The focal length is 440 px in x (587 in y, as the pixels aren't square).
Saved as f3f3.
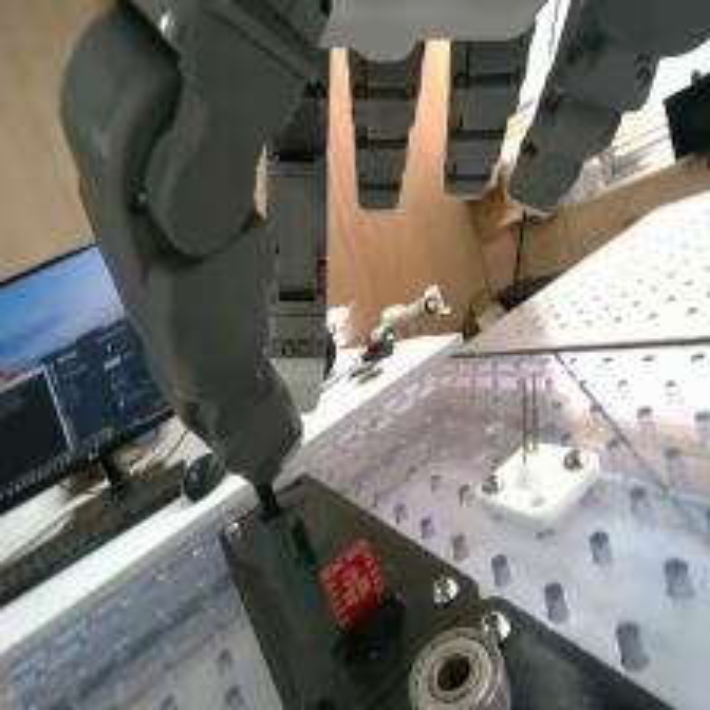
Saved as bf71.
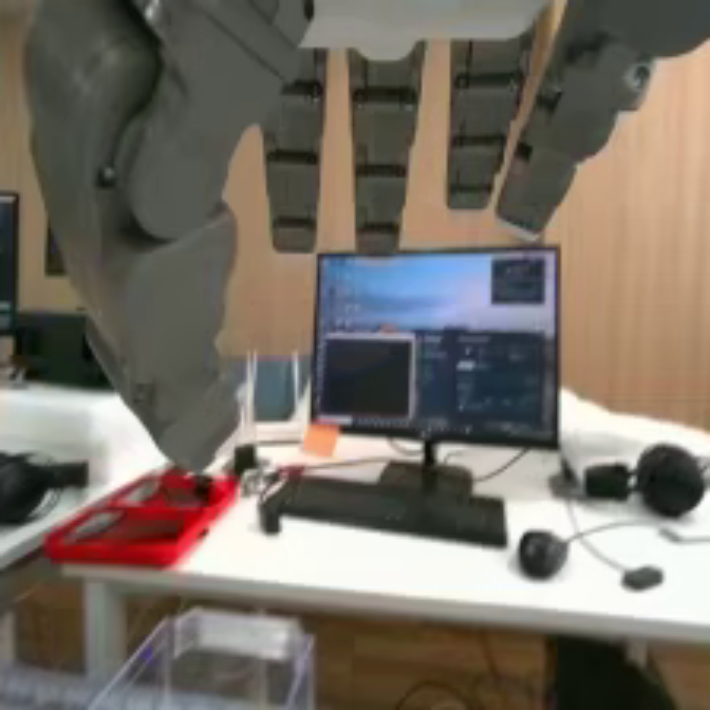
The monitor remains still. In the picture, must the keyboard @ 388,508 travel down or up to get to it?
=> up
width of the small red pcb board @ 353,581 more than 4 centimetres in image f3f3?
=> No
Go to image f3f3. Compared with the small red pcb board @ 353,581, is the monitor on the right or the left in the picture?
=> left
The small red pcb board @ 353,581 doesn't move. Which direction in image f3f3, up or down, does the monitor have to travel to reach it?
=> down
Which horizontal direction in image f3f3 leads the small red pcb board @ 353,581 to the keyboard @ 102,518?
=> left
